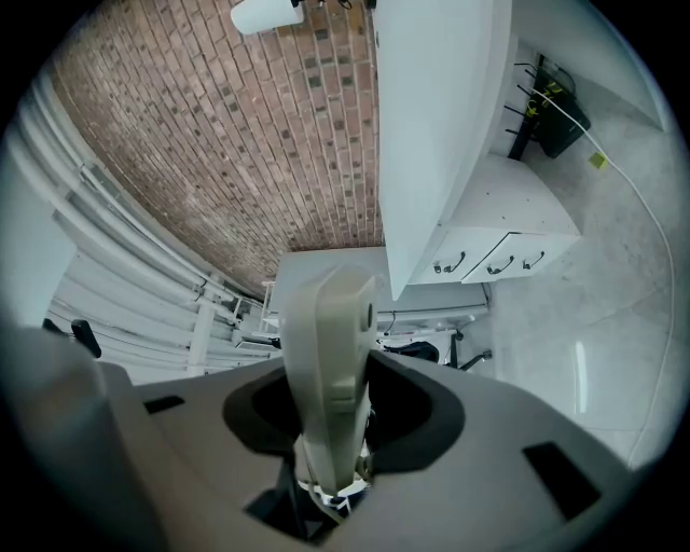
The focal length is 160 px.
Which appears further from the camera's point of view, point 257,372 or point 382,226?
point 382,226

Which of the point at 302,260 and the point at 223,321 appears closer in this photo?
the point at 302,260

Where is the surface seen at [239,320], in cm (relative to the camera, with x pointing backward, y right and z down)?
(-197.4, -144.8, 62.3)

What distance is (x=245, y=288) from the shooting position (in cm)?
211.4

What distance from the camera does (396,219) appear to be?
1.574 ft

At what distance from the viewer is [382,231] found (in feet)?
3.605

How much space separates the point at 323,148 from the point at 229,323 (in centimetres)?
256.8

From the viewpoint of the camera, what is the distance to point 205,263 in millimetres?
1459

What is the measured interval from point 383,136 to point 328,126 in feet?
0.757

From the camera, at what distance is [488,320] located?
85.1cm

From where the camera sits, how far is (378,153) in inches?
24.87

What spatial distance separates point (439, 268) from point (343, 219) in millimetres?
720

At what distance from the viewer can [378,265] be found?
1071mm

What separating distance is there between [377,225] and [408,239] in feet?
2.357

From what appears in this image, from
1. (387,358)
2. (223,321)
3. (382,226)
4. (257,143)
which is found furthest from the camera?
(223,321)

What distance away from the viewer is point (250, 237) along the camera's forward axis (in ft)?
3.767

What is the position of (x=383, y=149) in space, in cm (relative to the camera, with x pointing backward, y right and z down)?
(-54.6, 15.1, -50.2)

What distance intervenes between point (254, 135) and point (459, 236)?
867mm

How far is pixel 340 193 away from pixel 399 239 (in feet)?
1.788

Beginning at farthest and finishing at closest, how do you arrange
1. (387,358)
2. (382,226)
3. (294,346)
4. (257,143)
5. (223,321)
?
(223,321) > (382,226) > (257,143) > (387,358) > (294,346)

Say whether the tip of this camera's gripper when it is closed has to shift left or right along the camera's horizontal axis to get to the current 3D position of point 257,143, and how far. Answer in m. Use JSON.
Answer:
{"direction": "left", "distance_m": 0.391}

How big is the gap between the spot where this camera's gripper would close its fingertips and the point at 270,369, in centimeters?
4.8

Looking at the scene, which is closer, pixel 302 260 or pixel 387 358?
pixel 387 358

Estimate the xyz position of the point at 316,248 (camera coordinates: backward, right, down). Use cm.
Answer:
(-129.0, -23.3, -21.7)

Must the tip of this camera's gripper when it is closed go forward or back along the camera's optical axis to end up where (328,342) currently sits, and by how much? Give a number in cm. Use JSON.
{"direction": "back", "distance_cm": 4.5}

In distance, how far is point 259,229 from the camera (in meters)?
1.070

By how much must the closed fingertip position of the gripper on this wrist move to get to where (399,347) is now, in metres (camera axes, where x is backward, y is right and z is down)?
(-1.029, 0.413, 0.491)
